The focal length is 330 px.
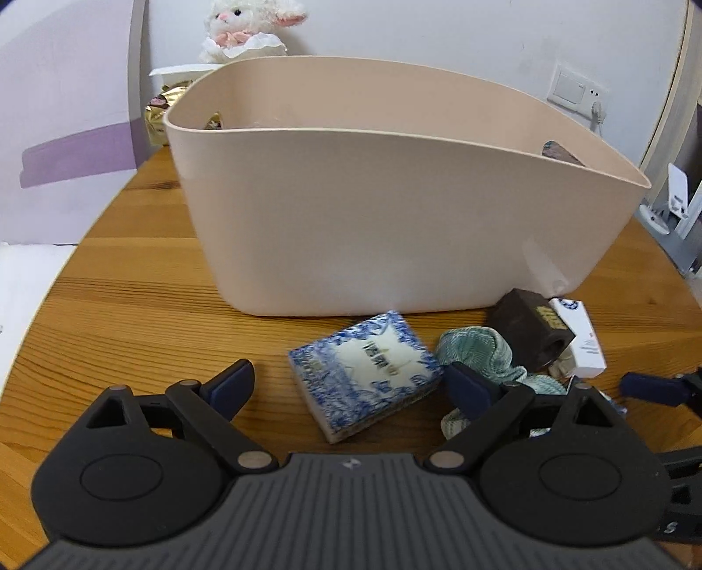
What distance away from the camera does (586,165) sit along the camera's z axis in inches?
8.26

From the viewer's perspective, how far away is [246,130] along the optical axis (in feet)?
0.310

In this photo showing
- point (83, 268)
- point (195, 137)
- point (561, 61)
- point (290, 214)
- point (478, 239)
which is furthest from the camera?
point (561, 61)

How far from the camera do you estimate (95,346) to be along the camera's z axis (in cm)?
16.0

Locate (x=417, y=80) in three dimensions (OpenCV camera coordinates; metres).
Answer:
(0.062, -0.191, 0.259)

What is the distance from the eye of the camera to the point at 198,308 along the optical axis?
0.190 metres

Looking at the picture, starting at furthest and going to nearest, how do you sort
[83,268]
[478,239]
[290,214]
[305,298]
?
[83,268] > [305,298] > [478,239] > [290,214]

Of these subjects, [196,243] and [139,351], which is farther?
[196,243]

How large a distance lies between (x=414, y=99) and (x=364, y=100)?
0.159 feet

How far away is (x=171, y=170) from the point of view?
309 mm

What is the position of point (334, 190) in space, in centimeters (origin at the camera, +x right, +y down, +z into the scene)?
(-0.6, -3.5, 11.7)

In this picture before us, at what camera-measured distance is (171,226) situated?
0.796ft

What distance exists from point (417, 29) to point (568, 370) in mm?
561

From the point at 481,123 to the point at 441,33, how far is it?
309mm

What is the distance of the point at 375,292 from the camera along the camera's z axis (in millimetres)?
171

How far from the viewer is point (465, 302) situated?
19.1 centimetres

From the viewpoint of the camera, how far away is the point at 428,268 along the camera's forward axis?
0.523 ft

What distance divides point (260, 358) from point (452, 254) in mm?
115

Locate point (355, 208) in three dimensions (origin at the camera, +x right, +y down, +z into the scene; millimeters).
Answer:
(2, -30, 125)

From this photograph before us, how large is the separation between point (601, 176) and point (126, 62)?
637 mm

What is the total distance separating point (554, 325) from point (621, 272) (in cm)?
22.2

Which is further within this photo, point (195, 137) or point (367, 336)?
point (367, 336)

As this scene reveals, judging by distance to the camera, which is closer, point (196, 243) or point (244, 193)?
point (244, 193)
